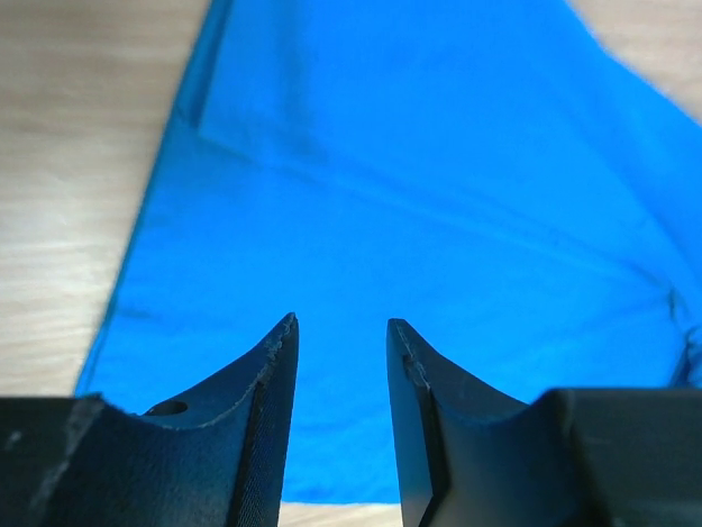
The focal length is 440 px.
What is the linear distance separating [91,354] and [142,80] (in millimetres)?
133

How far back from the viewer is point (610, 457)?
3.1 centimetres

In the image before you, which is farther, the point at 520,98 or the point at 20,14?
the point at 520,98

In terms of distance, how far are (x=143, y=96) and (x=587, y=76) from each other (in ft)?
0.68

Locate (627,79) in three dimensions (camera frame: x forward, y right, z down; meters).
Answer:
(0.228, 0.145, -0.096)

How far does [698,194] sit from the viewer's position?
0.28 meters

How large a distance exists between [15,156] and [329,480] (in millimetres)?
269

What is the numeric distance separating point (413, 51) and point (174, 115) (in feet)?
0.34

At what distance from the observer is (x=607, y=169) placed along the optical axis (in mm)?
252

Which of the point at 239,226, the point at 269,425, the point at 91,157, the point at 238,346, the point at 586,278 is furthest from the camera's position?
the point at 586,278

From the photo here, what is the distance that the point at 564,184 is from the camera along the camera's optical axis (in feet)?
0.82

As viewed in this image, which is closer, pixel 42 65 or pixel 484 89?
pixel 42 65

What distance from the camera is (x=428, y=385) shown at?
8.6 cm

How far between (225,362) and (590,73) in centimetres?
24.2

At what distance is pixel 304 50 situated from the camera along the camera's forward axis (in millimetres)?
180

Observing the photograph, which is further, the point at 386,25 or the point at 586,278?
the point at 586,278

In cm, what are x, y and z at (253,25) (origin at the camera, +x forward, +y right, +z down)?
(17.0, -3.8, -9.2)

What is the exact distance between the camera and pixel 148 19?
0.523 feet

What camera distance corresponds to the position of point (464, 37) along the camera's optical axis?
194mm

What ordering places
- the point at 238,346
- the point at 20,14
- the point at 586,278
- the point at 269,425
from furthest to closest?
the point at 586,278 → the point at 238,346 → the point at 20,14 → the point at 269,425

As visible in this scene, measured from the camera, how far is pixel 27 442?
0.03 metres

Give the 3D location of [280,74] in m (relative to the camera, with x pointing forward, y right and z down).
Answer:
(0.182, -0.029, -0.078)

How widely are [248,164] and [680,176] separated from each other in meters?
0.26
